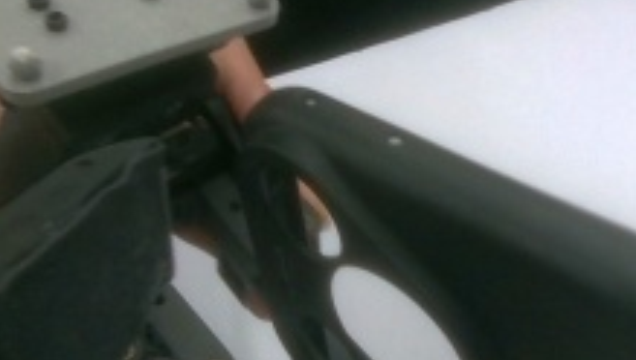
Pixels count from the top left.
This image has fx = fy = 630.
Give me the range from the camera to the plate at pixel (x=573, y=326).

7.2 cm

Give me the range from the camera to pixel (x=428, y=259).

8.5 cm

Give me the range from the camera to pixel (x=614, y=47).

45.8 cm

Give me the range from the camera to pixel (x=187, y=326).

17.1 cm

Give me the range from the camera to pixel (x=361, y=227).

8.9 cm

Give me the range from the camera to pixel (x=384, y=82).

48.6 cm

